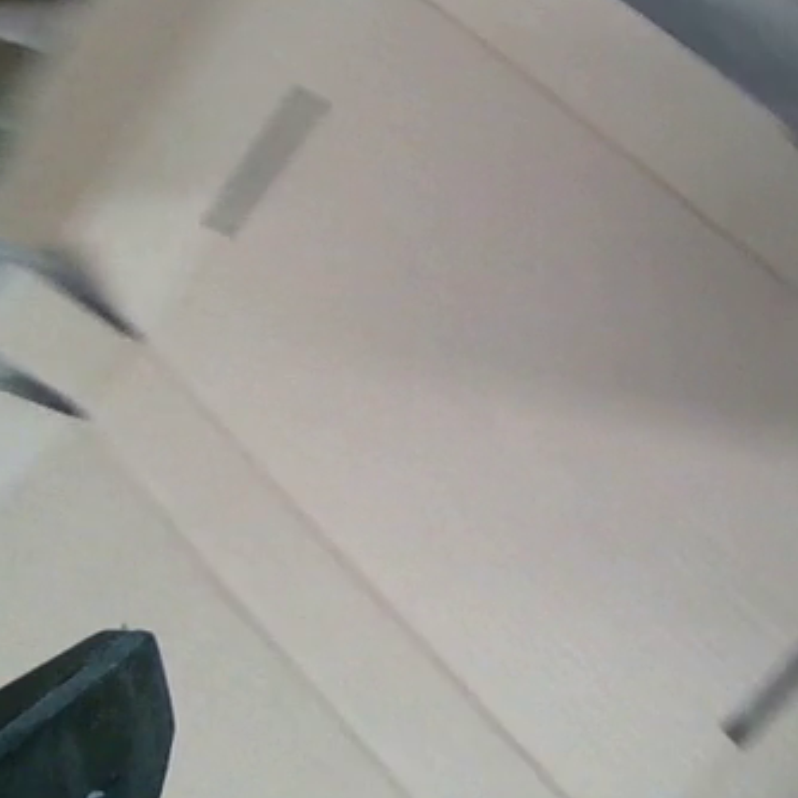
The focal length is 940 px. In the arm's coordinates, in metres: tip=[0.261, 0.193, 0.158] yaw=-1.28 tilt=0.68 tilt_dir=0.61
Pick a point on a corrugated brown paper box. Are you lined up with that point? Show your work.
Corrugated brown paper box: pixel (531, 397)
Where the gripper would land if it went straight down: (687, 603)
Error right in the picture ≈ -0.041 m
Error up in the picture ≈ 0.053 m
Picture right, in the arm's axes = (cos(yaw), sin(yaw)) = (cos(-1.28), sin(-1.28)) = (0.287, -0.958)
Picture up, in the arm's axes = (-sin(yaw), cos(yaw)) = (0.958, 0.287)
Move = error right × picture right + error up × picture up = -0.041 × (0.287, -0.958) + 0.053 × (0.958, 0.287) = (0.039, 0.054) m
New position = tip + move = (0.261, 0.193) + (0.039, 0.054) = (0.300, 0.247) m
Length of the move = √(0.039² + 0.054²) = 0.067 m
Lined up (within 0.02 m)? 0.067 ≥ 0.02, so no
